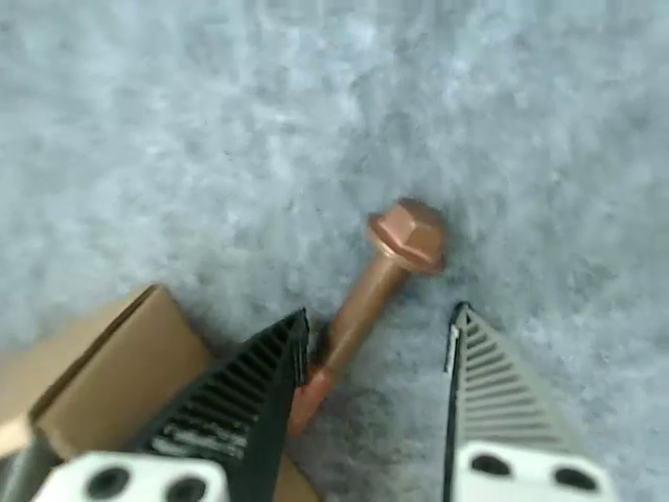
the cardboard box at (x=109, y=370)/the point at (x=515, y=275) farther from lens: The point at (x=515, y=275)
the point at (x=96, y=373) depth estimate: 9.3 cm
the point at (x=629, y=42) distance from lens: 9.5 cm
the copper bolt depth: 11.0 cm
